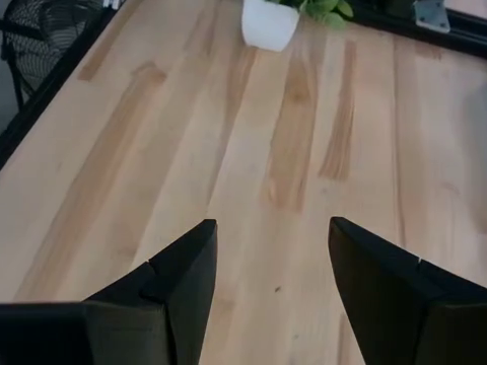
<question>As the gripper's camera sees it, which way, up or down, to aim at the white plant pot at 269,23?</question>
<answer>up</answer>
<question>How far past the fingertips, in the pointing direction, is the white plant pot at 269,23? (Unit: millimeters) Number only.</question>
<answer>334</answer>
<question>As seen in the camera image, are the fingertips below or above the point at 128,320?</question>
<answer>above</answer>
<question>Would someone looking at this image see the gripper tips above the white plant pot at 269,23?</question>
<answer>no</answer>
